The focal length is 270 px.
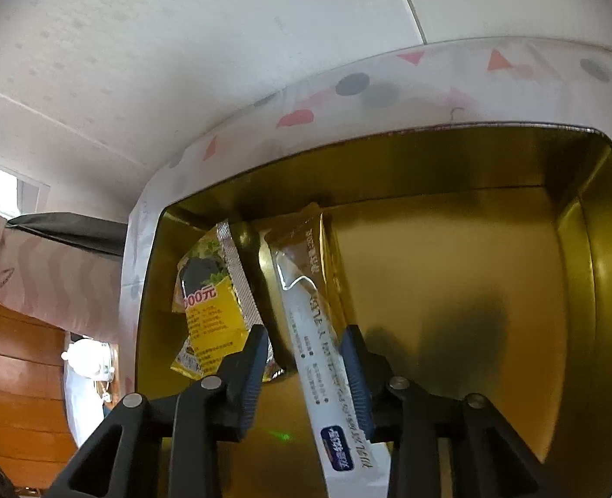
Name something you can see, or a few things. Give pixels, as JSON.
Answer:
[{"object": "gold tray", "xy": [593, 270]}]

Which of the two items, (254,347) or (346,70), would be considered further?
(346,70)

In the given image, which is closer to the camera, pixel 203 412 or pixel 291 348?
pixel 203 412

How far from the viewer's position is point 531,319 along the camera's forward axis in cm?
9.4

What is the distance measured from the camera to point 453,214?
130 mm

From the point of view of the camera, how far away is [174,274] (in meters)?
0.191

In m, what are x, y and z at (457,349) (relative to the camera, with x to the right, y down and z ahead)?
(0.076, 0.050, 0.112)

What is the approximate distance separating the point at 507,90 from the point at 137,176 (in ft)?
1.545

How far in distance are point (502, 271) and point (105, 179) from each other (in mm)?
490

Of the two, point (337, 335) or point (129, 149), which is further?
point (129, 149)

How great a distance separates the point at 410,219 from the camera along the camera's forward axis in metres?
0.143

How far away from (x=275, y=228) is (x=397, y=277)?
8.7 cm

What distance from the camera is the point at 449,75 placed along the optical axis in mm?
155

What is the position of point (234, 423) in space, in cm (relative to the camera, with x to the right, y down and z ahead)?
(-2.0, 4.8, 6.0)

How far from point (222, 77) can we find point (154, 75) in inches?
2.78

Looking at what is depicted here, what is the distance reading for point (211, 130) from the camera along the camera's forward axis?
0.279m

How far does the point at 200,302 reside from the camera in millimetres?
170

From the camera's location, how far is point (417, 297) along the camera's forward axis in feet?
0.428
